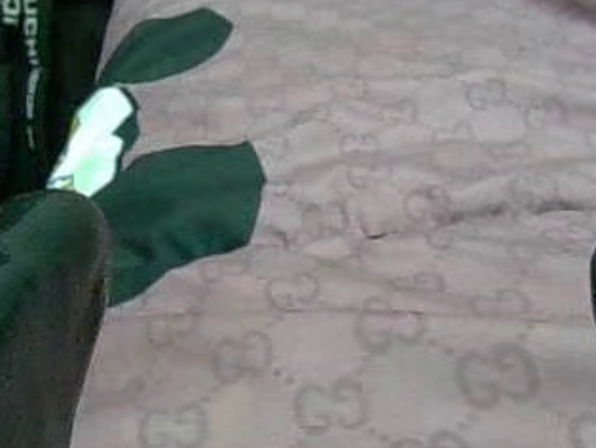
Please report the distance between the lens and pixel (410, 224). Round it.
26 cm
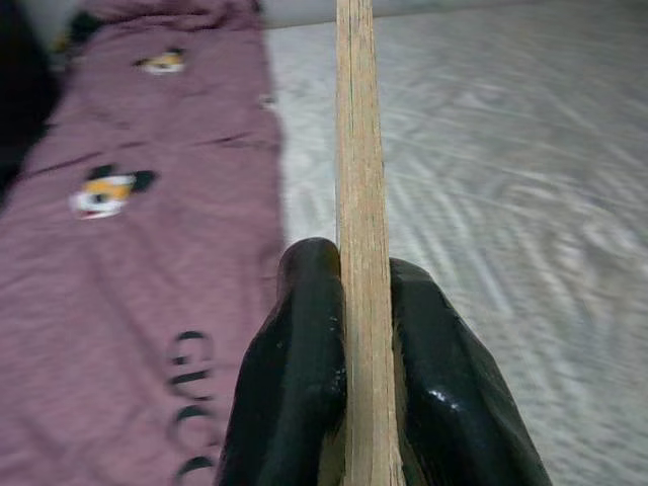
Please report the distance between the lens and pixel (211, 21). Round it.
108 cm
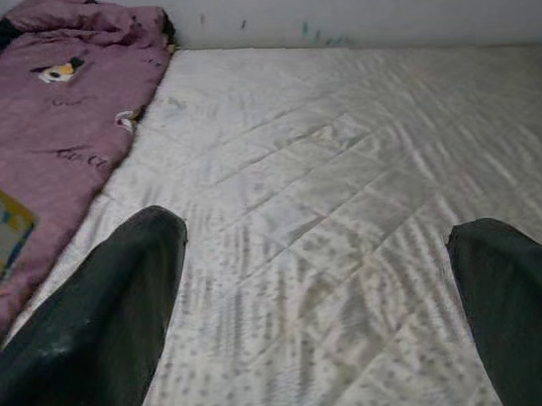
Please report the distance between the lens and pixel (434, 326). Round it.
48 cm
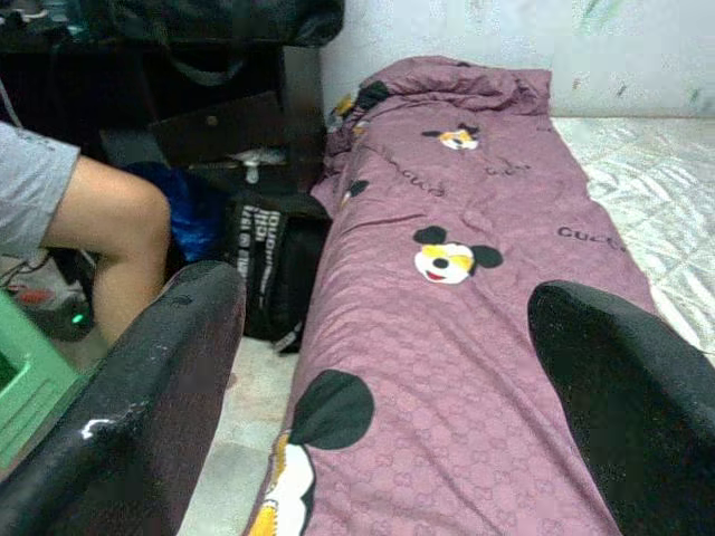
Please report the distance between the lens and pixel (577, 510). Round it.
38 cm
